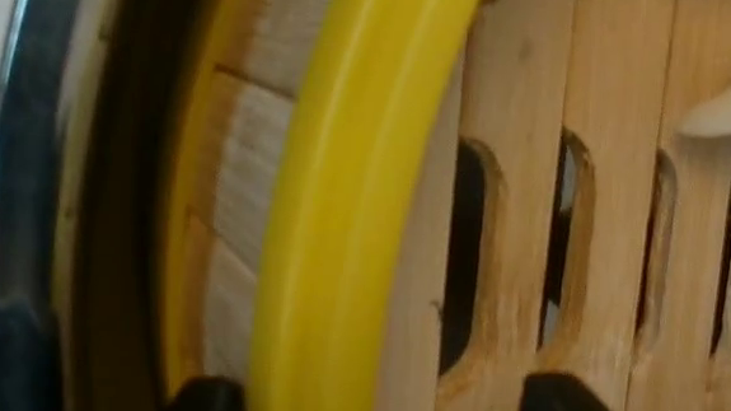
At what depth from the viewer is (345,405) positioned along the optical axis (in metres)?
0.09

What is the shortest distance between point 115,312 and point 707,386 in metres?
0.08

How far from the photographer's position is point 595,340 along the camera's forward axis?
147 mm

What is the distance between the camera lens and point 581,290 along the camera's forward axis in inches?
5.72

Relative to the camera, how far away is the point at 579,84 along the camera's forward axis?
139mm

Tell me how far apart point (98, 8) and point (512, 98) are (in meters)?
0.05

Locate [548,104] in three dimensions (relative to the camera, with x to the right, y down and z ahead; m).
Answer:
(0.022, -0.012, 0.138)

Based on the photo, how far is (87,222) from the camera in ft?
0.36

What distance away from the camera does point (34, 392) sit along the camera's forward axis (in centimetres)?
11.1

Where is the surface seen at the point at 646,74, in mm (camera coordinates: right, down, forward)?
(34, -16, 141)

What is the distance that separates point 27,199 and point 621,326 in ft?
0.25

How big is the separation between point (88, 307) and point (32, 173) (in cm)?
1.5

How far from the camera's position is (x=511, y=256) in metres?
0.14

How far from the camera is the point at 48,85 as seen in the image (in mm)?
106

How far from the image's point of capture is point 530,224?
0.462 ft

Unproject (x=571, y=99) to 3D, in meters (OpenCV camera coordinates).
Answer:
(0.025, -0.013, 0.139)
